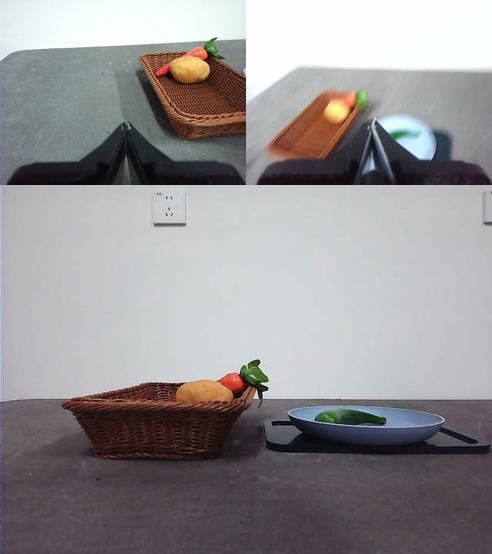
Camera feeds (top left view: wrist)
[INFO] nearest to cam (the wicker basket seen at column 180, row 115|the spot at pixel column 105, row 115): the wicker basket seen at column 180, row 115
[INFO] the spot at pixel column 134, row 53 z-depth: 66.3 cm
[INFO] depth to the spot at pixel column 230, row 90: 36.7 cm
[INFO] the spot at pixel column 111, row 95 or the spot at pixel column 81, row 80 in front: the spot at pixel column 111, row 95
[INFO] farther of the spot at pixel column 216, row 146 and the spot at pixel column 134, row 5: the spot at pixel column 134, row 5
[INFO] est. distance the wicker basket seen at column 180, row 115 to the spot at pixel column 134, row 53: 45.5 cm
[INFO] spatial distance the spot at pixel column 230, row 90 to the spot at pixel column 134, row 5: 48.7 cm
